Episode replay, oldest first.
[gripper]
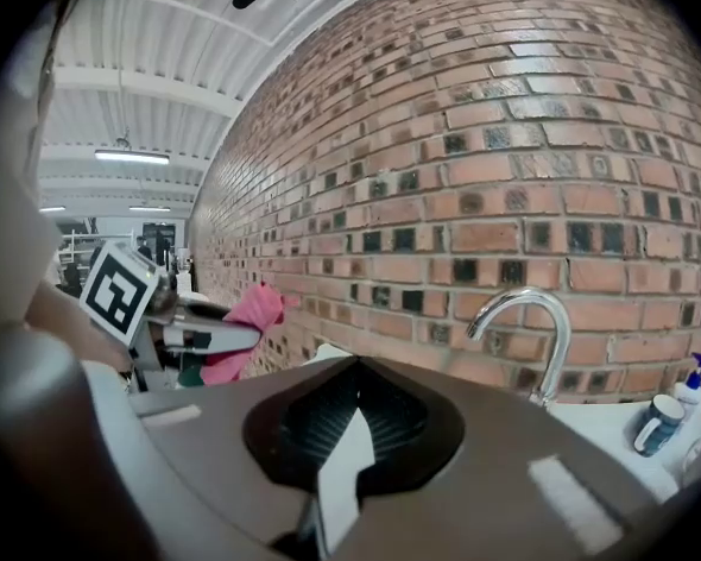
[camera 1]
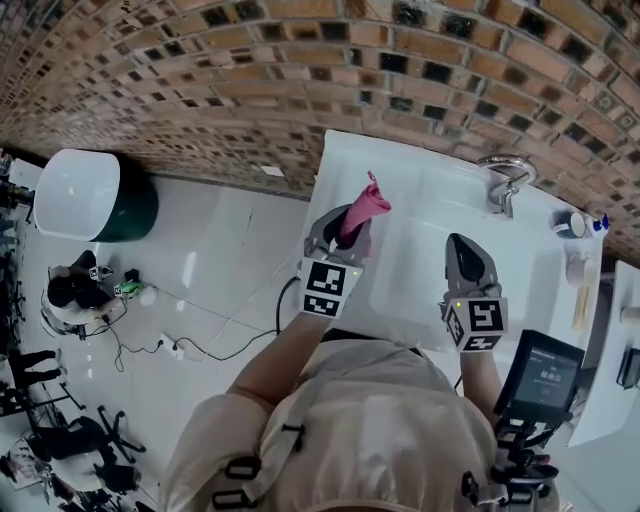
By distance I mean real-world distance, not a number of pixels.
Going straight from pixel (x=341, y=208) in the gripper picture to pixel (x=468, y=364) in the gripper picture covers 452 millimeters.
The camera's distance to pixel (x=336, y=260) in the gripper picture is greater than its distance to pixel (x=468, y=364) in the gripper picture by 185 millimeters.
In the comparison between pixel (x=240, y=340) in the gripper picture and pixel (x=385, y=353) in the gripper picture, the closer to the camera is pixel (x=240, y=340) in the gripper picture.
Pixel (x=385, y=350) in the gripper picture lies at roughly 398 millimeters from the camera.
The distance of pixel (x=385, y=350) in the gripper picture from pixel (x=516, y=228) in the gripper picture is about 354 millimeters.
